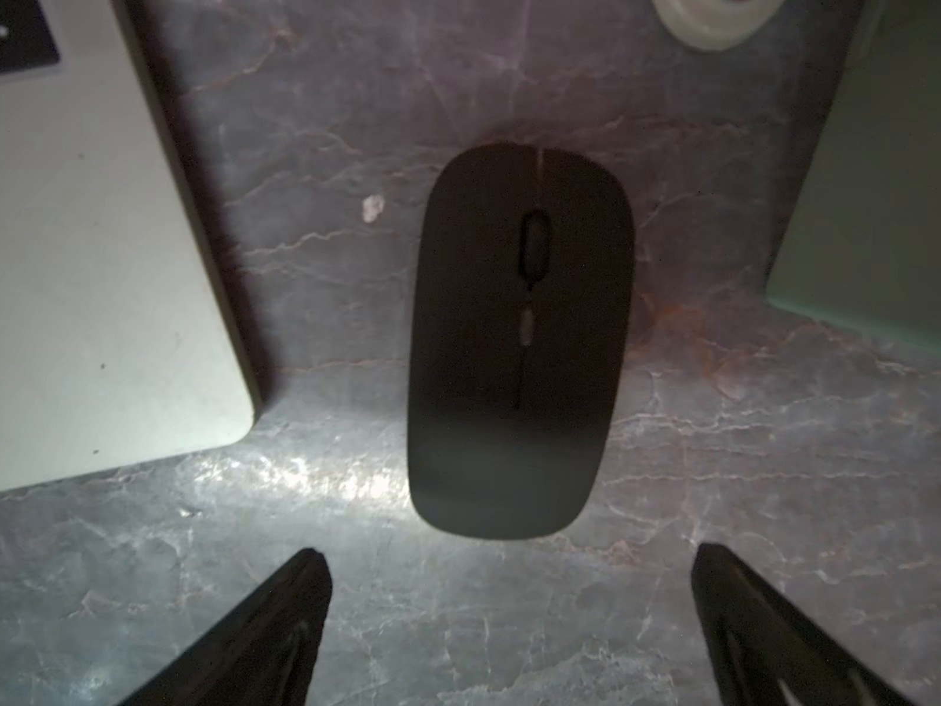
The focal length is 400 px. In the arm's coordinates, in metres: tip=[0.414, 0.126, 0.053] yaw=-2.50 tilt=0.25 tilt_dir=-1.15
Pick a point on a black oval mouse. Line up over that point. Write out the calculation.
Black oval mouse: pixel (527, 246)
Spot straight below the gripper: (505, 507)
Gap right in the picture ≈ 0.004 m
Gap up in the picture ≈ 0.071 m
Picture right, in the arm's axes = (cos(yaw), sin(yaw)) = (cos(-2.50), sin(-2.50)) = (-0.801, -0.598)
Picture up, in the arm's axes = (-sin(yaw), cos(yaw)) = (0.598, -0.801)
Move = gap right × picture right + gap up × picture up = 0.004 × (-0.801, -0.598) + 0.071 × (0.598, -0.801) = (0.039, -0.059) m
Goal = tip + move = (0.414, 0.126) + (0.039, -0.059) = (0.453, 0.067) m
Length of the move = √(0.039² + (-0.059)²) = 0.071 m
Lined up to begin with (within 0.02 m)? 0.071 ≥ 0.02, so no
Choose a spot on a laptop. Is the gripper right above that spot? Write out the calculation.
Laptop: pixel (96, 363)
Spot straight below the gripper: (505, 507)
Gap right in the picture ≈ -0.112 m
Gap up in the picture ≈ 0.040 m
Picture right, in the arm's axes = (cos(yaw), sin(yaw)) = (cos(-2.50), sin(-2.50)) = (-0.801, -0.598)
Picture up, in the arm's axes = (-sin(yaw), cos(yaw)) = (0.598, -0.801)
Move = gap right × picture right + gap up × picture up = -0.112 × (-0.801, -0.598) + 0.040 × (0.598, -0.801) = (0.114, 0.035) m
Goal = tip + move = (0.414, 0.126) + (0.114, 0.035) = (0.528, 0.161) m
Length of the move = √(0.114² + 0.035²) = 0.119 m
Lined up (within 0.02 m)? 0.119 ≥ 0.02, so no
